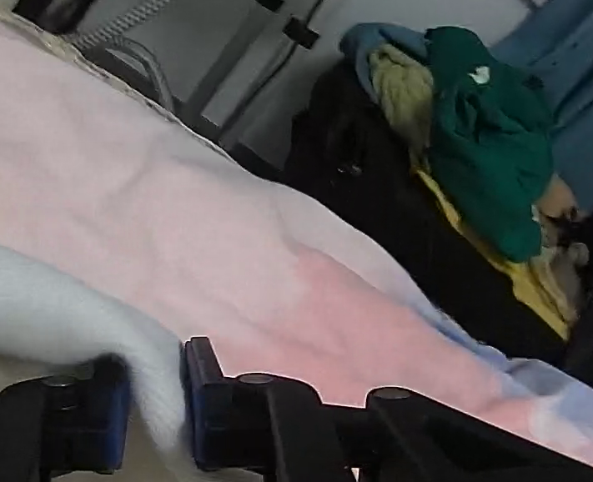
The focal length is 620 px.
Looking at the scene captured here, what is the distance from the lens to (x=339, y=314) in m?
0.33

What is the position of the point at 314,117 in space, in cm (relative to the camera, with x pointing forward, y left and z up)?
(122.3, -3.8, 24.1)

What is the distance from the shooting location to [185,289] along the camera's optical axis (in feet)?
0.86

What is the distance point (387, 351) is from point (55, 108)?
0.21 meters

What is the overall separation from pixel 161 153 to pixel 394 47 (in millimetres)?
1029

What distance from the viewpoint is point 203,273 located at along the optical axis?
0.27 meters

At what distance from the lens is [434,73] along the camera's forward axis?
3.801 ft

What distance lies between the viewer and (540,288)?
117.6 centimetres

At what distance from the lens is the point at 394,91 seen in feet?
3.81

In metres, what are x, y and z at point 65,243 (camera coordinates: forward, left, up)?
(0.228, 0.088, -0.002)

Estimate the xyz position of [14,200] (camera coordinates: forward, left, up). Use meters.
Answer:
(0.220, 0.107, 0.015)

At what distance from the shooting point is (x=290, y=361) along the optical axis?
28.7cm

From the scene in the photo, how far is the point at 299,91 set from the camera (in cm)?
140.4

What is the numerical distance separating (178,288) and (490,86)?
101.8cm

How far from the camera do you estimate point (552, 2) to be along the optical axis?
4.226 ft
